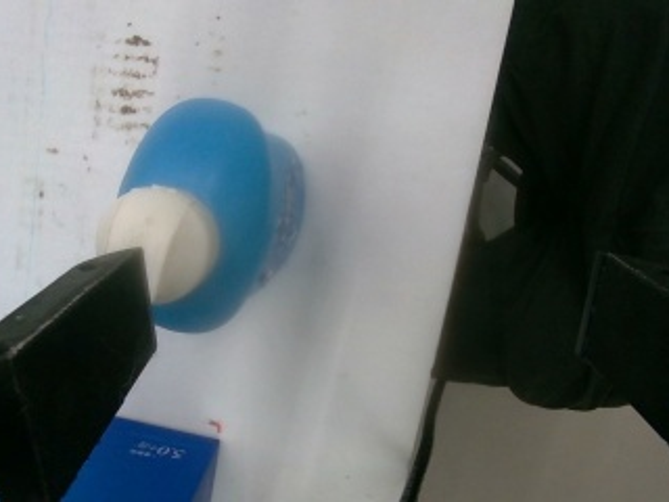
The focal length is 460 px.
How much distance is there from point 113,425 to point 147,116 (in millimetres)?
219

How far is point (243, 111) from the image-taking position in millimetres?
165

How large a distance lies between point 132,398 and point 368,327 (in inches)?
7.14

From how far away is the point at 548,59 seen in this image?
1.304 ft

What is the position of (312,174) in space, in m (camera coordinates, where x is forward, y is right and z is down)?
(0.308, -0.015, -0.052)

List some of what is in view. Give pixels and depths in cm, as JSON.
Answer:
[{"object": "white cap", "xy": [162, 243], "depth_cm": 11.8}]

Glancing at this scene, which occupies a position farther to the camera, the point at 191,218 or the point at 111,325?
the point at 191,218

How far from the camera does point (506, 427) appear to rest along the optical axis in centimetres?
102.0

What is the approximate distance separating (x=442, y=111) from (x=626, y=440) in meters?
1.06

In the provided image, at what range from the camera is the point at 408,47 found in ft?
0.98

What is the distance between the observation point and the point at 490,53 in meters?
0.30

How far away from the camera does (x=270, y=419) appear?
13.00 inches

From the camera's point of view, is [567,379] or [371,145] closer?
[371,145]

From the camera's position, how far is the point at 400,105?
0.30m

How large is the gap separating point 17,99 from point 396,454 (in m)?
0.37

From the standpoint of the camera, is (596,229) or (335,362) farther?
(596,229)

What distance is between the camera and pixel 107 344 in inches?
3.04

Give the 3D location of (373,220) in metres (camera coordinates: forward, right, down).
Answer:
(0.312, 0.026, -0.021)
